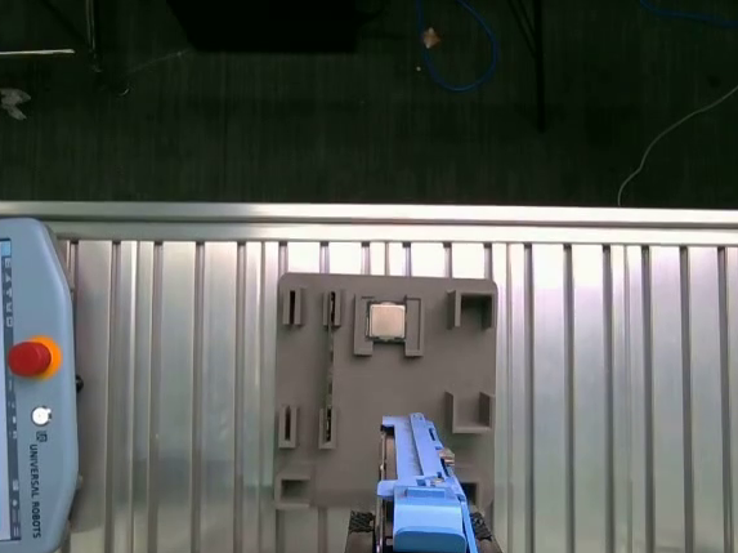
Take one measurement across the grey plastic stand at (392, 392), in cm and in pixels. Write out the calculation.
True size ≈ 19.9 cm
Edges: (277, 391), (494, 394)
Apparent size = √((494 - 277)² + (394 - 391)²) = 217 px
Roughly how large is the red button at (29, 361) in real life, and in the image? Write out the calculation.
True size ≈ 2.9 cm
Edges: (29, 342), (29, 377)
Apparent size = 377 - 342 = 35 px
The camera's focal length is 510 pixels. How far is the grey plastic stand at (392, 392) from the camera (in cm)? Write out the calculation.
Depth = focal length × true size / apparent size = 510 × 19.9 / 217 = 46.8 cm
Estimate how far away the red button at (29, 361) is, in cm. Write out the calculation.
Depth = focal length × true size / apparent size = 510 × 2.9 / 35 = 42.3 cm
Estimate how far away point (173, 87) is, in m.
1.30
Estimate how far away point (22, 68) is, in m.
1.28
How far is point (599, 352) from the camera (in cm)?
50.0
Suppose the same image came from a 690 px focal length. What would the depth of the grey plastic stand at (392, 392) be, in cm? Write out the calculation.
Depth = focal length × true size / apparent size = 690 × 19.9 / 217 = 63.3 cm
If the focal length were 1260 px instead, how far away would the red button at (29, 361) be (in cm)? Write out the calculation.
Depth = focal length × true size / apparent size = 1260 × 2.9 / 35 = 104.4 cm
